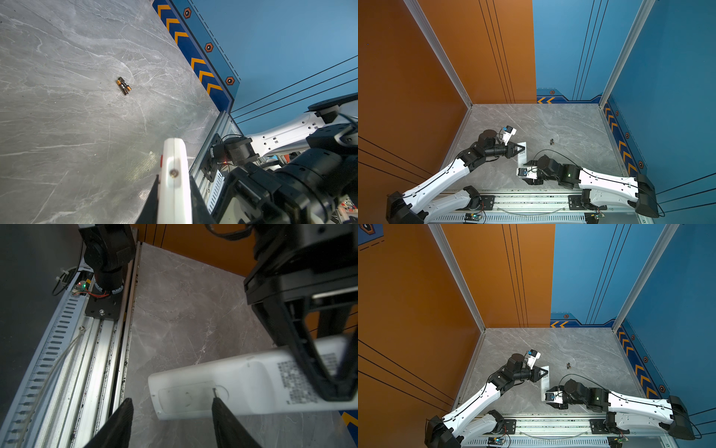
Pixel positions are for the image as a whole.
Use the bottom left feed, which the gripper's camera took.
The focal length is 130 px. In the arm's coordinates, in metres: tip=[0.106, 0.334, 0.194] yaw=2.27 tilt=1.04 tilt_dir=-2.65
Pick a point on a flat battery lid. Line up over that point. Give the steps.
Flat battery lid: at (184, 398)
Going straight down, the gripper lands at: (159, 406)
Offset right in the image ≈ 0.019 m
Offset up in the image ≈ 0.006 m
Image right, in the arm's axes = (cos(yaw), sin(yaw)) = (cos(2.27), sin(2.27)) = (-0.644, 0.765)
Image up, in the arm's axes = (-sin(yaw), cos(yaw)) = (-0.765, -0.644)
Move = offset right · image right + offset up · image up = 0.019 · (-0.644, 0.765) + 0.006 · (-0.765, -0.644) = (-0.017, 0.011) m
Target = tip + move = (0.106, 0.334) + (-0.017, 0.011) = (0.089, 0.345) m
Distance to move = √((-0.017)² + 0.011²) = 0.02025 m
Lined up before the move (within 0.02 m)? 0.02025 ≥ 0.02, so no
